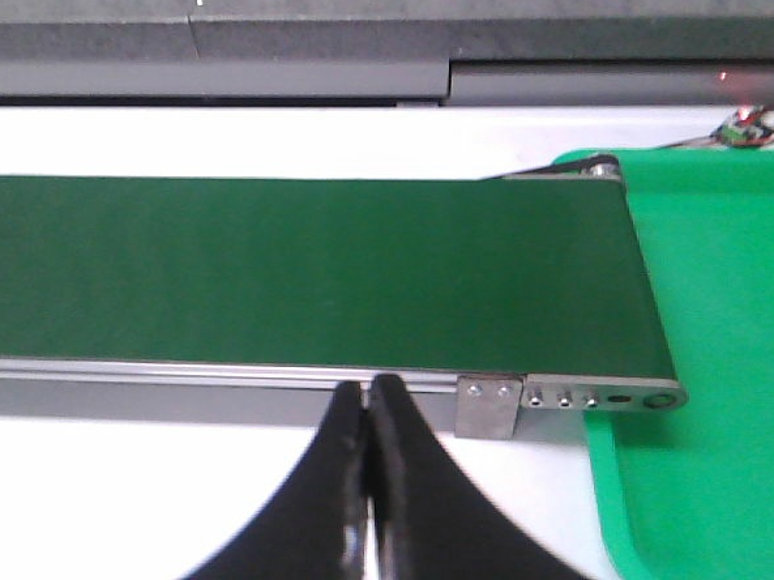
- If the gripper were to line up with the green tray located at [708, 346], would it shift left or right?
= right
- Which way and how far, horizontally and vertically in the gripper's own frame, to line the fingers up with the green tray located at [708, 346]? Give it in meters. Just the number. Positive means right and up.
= [0.214, -0.126]
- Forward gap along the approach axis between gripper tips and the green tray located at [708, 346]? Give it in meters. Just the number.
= 0.257
